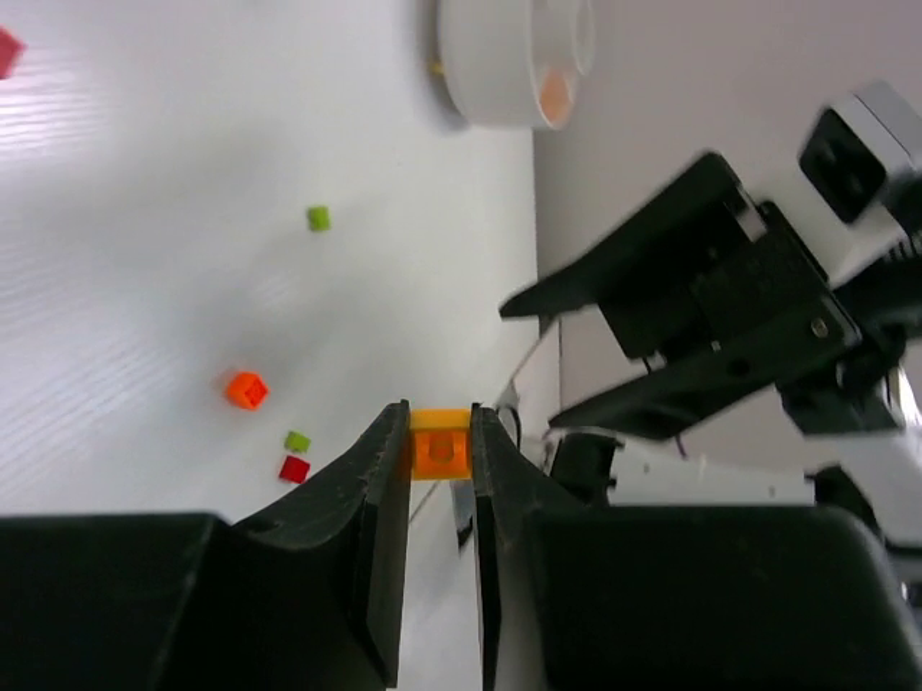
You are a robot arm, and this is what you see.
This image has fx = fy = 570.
<question>Hey, how wide's the small orange plastic brick at pixel (248, 389)?</question>
<answer>In reality, the small orange plastic brick at pixel (248, 389) is 0.021 m wide.</answer>
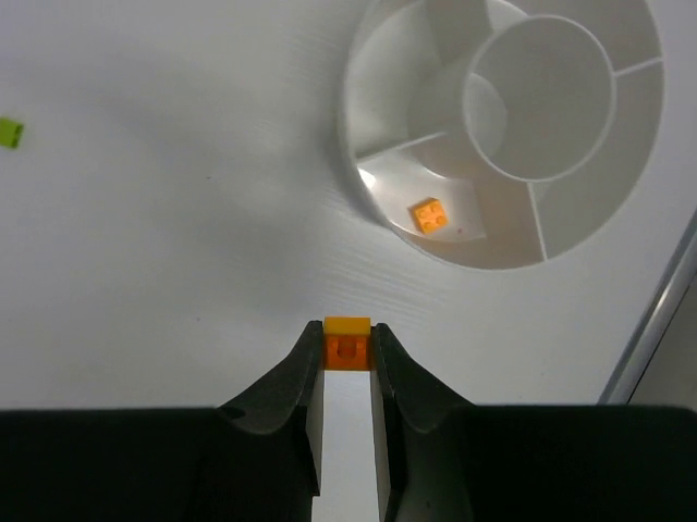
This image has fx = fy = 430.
<question>Hey, how wide's the yellow-orange lego at pixel (429, 214)?</question>
<answer>In reality, the yellow-orange lego at pixel (429, 214) is 0.019 m wide.</answer>
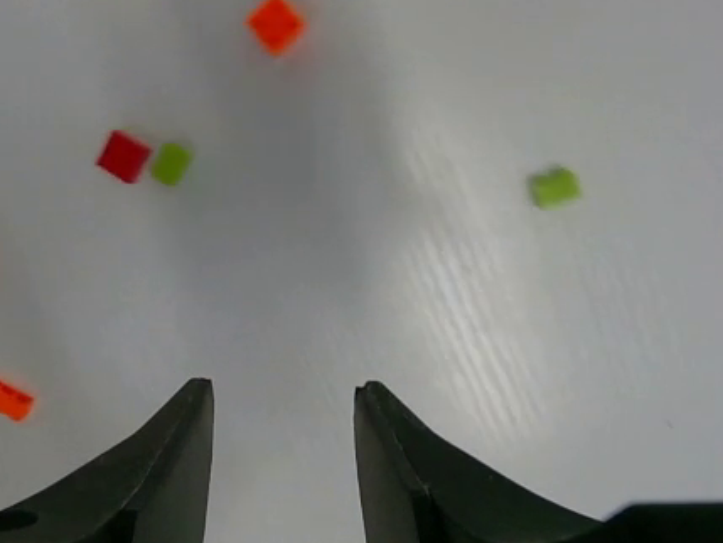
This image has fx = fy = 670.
<question>Hey, how wide's the small orange brick at pixel (277, 26)?</question>
<answer>In reality, the small orange brick at pixel (277, 26) is 0.018 m wide.</answer>
